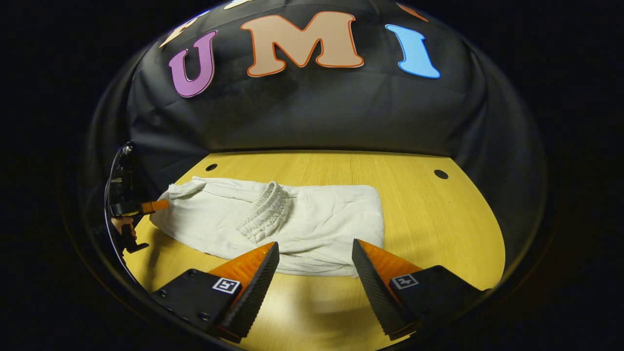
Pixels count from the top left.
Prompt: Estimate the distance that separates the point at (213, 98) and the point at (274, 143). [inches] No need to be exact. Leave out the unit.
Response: 13

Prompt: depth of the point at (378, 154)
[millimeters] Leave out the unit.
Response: 540

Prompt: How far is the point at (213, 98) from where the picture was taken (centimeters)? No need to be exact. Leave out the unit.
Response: 40

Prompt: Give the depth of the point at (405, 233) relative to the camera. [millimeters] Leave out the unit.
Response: 260

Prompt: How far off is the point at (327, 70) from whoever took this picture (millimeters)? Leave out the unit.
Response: 354

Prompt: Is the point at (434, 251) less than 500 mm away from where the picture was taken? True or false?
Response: true

